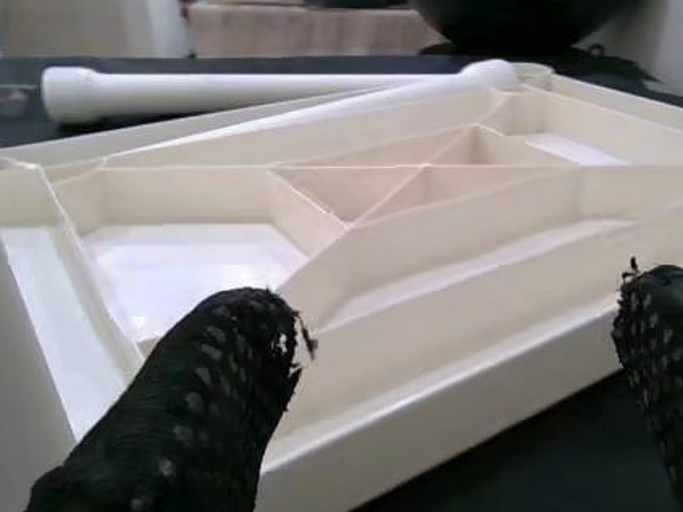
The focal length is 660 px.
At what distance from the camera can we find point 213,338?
8.3cm

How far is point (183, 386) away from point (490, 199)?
0.25 m

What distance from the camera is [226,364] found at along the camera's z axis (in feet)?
0.27

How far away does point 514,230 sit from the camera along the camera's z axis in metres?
0.31

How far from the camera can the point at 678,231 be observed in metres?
0.25

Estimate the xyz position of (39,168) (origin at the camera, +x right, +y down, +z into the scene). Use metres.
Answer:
(-0.146, -0.042, 0.331)

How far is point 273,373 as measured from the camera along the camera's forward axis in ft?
0.31

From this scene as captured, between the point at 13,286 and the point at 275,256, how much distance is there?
17.7cm

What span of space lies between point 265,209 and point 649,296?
0.891ft

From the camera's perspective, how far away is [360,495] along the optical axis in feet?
0.59

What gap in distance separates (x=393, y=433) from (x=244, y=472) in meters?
0.11

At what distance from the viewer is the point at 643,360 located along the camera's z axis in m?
0.09

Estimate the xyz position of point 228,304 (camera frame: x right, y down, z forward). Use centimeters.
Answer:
(-1.6, 0.7, 9.4)

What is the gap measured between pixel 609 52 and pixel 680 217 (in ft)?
2.23

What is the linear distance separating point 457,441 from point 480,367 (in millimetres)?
25

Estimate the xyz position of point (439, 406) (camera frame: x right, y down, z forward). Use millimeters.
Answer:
(28, 43, 184)

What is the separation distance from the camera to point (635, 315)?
8.9 centimetres

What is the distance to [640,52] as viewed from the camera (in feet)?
2.62
